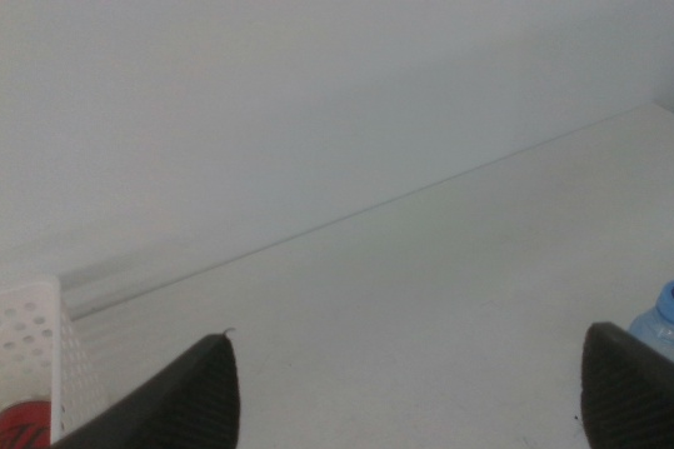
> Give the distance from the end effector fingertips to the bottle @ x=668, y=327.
38.8 centimetres
